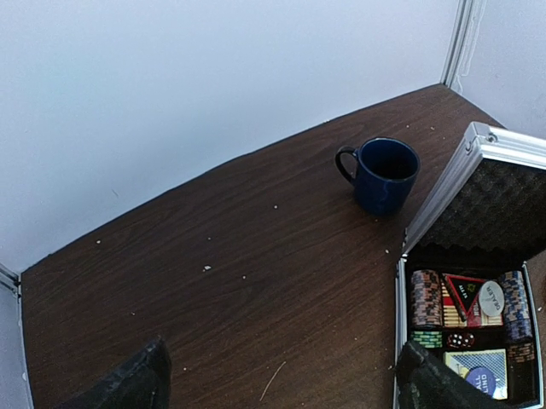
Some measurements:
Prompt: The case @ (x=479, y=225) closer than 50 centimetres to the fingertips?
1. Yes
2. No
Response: 1

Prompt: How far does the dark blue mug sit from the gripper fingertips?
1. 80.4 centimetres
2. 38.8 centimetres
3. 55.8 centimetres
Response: 2

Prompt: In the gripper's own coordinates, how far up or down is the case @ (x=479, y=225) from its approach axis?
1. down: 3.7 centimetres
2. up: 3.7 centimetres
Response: 1

